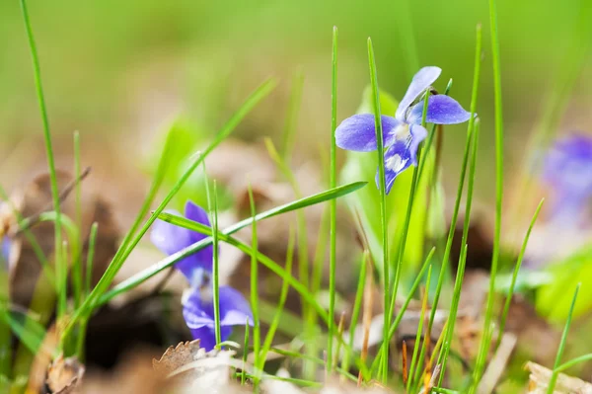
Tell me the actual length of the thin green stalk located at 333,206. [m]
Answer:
I'd say 0.048 m.
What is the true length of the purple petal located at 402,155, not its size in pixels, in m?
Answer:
It measures roughly 0.010 m.
